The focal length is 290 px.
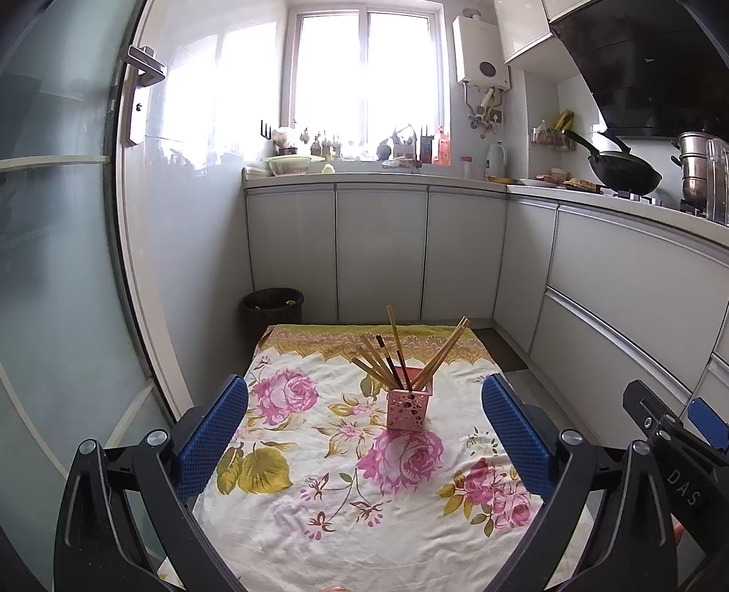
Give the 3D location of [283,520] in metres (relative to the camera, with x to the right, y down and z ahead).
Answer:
(-0.114, 0.315, 0.302)

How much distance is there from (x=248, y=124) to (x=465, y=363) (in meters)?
1.302

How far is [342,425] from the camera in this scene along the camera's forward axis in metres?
0.501

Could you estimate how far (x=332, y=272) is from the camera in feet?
4.260

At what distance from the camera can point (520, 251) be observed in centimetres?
114.1

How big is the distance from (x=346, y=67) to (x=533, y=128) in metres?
1.274

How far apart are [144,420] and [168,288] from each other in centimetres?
37.4

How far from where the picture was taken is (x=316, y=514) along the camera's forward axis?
0.321 meters

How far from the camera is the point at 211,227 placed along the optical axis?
0.851 meters

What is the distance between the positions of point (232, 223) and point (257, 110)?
2.176 feet

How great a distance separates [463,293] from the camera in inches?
54.24

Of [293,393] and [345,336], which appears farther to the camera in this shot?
[345,336]

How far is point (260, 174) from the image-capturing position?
1250 millimetres

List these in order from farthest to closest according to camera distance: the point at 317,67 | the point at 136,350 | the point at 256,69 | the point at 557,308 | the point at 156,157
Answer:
the point at 317,67, the point at 256,69, the point at 557,308, the point at 156,157, the point at 136,350

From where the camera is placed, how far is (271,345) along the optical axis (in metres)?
0.739

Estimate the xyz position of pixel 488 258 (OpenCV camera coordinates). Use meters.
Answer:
(0.607, -0.186, 1.313)

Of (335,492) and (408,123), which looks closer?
(335,492)

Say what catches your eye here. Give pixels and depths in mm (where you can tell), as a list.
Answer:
- glass door [54,272]
- flowered cloth [319,482]: 375 mm
- pink perforated holder [408,408]: 469 mm
- black waste bin [272,307]
- wok [623,172]
